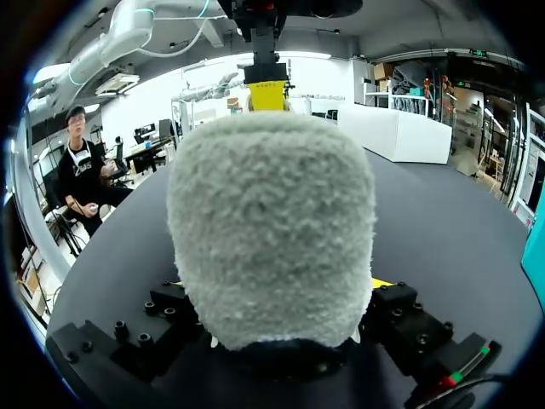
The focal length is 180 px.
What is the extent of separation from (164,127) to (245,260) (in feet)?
8.050

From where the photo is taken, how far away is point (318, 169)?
0.135ft

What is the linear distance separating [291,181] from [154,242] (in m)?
0.217

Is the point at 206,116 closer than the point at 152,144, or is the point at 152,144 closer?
the point at 152,144

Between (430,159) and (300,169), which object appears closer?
(300,169)

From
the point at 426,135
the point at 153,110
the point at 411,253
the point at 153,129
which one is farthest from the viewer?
the point at 153,129

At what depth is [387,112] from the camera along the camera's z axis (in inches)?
14.33

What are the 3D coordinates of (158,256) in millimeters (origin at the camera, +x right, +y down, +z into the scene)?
(-139, 52, 156)

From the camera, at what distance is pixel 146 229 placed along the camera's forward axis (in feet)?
0.650

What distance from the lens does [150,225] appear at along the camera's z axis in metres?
0.207

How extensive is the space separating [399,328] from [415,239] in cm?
15.8

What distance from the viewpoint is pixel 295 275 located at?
45 millimetres

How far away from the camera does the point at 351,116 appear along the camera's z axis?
55.3 centimetres

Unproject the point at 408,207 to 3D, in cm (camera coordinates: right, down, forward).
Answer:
(18.2, -0.3, 21.8)

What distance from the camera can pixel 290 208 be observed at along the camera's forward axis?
42 mm

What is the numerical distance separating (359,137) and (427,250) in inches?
19.72

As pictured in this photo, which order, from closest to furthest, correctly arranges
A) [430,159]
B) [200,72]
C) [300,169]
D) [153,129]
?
[300,169] → [430,159] → [200,72] → [153,129]

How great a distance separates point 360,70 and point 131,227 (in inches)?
218.61

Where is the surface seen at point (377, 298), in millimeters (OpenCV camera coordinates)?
(42, 40, 66)

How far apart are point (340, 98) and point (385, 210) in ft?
14.218

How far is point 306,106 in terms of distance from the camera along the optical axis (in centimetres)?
345.5

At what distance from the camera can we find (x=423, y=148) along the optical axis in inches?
15.25

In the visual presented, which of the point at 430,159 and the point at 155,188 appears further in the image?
the point at 430,159
